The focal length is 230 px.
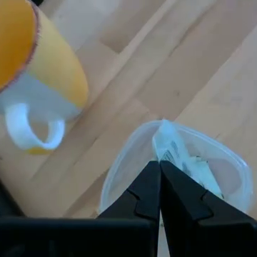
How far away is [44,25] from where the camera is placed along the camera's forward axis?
0.159 meters

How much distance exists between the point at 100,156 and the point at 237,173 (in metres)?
0.122

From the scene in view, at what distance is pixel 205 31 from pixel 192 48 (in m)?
0.022

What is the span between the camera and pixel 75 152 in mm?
234

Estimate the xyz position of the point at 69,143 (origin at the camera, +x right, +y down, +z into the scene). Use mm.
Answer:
(-61, 15, 238)

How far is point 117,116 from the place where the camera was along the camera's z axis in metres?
0.232

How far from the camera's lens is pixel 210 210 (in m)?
0.061

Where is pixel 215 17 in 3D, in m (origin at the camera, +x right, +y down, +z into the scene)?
(0.088, -0.112, 0.231)

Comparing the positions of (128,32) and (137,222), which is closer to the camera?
(137,222)

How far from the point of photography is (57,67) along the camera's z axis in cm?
17.2

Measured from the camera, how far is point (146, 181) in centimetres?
8.1

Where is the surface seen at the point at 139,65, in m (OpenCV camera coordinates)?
(0.011, -0.065, 0.240)

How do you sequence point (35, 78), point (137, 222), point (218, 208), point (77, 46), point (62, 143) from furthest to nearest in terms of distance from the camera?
point (77, 46)
point (62, 143)
point (35, 78)
point (218, 208)
point (137, 222)

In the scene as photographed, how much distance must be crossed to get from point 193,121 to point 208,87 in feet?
0.117

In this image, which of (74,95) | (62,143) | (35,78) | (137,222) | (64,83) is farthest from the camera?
(62,143)

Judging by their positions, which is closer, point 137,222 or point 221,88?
point 137,222

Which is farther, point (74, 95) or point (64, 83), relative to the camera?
point (74, 95)

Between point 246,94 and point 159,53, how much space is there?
0.306 ft

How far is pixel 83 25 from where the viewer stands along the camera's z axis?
274mm

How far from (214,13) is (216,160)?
0.152 metres

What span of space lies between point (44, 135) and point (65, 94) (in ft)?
0.250

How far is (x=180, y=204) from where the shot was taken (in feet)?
0.225

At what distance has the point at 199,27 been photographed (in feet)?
0.765
